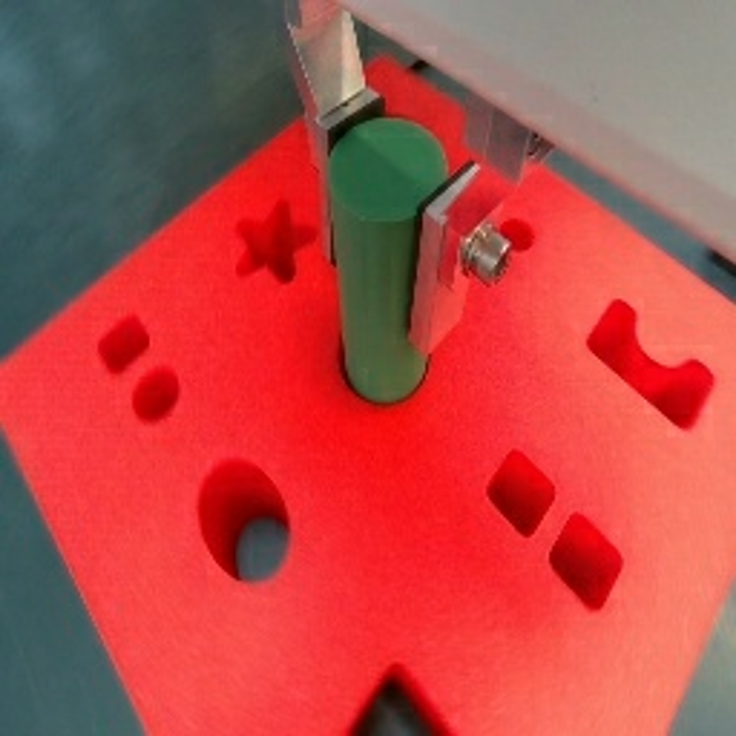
**Question:** how far is it the surface at x=625, y=291 to the surface at x=467, y=587
Roughly is fine.
**Answer:** Around 116 millimeters

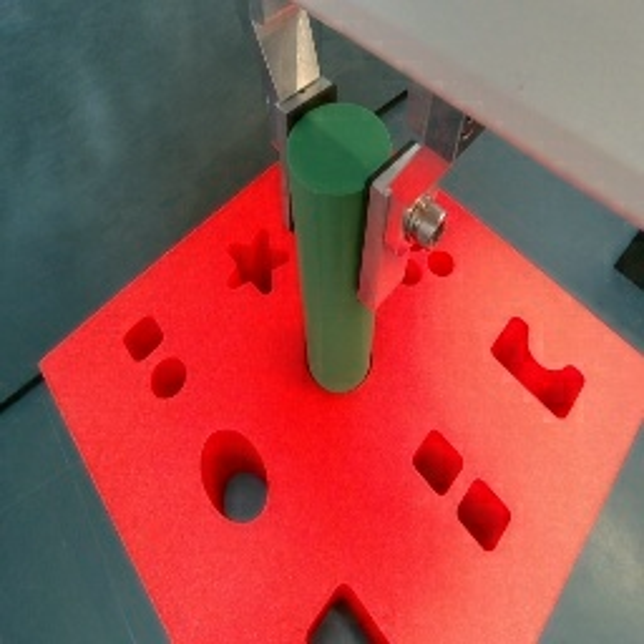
**Question:** how far is it the surface at x=504, y=320 to the surface at x=205, y=162
Roughly is fine.
**Answer:** Around 216 millimeters

